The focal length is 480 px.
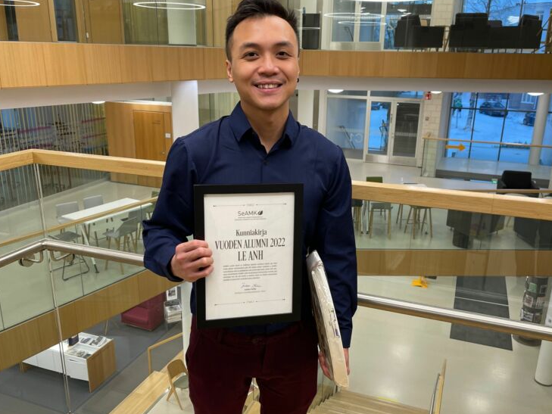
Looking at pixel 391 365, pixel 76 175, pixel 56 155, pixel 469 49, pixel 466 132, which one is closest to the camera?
pixel 56 155

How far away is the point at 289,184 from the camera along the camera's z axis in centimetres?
125

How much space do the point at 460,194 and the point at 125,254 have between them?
146cm

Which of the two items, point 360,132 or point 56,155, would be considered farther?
point 360,132

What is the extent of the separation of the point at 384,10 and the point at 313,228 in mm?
10282

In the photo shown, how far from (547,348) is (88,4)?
23.4 ft

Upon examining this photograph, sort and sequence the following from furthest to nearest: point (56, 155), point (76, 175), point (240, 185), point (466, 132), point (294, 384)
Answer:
point (466, 132), point (76, 175), point (56, 155), point (294, 384), point (240, 185)

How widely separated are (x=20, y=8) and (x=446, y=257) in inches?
232

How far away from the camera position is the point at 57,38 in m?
6.43

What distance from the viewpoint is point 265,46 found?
1.30 metres

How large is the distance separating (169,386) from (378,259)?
3.01 m

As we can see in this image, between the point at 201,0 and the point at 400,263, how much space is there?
801 cm

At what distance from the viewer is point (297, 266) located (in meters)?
1.34

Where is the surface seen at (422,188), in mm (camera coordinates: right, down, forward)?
(588, -76, 1899)

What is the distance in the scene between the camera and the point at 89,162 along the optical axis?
2.49 m

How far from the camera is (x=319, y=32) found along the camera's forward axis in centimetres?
1108

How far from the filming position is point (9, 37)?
583 cm

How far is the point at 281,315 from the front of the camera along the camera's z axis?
1.36 meters

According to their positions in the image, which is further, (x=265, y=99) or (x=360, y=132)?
(x=360, y=132)

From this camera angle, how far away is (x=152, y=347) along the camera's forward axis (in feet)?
22.9

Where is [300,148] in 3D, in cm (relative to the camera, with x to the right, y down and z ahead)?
(7, -17, 139)

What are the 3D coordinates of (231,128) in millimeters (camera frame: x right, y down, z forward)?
(-129, -227, 1380)

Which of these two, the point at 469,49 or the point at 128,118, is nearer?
the point at 469,49
